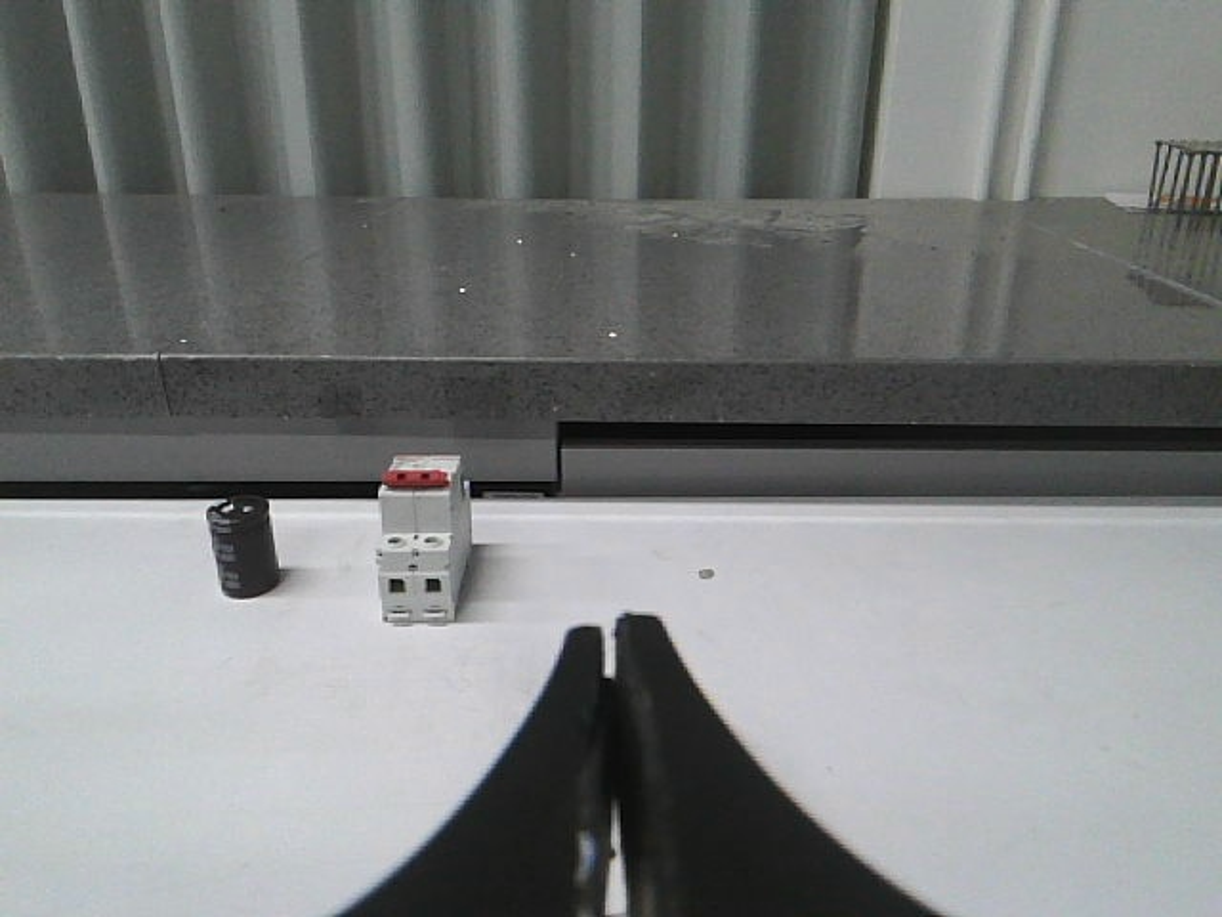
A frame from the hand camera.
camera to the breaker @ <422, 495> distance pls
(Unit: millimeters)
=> 457 millimeters
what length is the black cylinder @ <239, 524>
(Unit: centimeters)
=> 5.3 centimeters
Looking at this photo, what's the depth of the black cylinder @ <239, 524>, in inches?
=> 18.6 inches
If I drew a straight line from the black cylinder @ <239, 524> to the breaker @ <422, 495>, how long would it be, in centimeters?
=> 9.7 centimeters
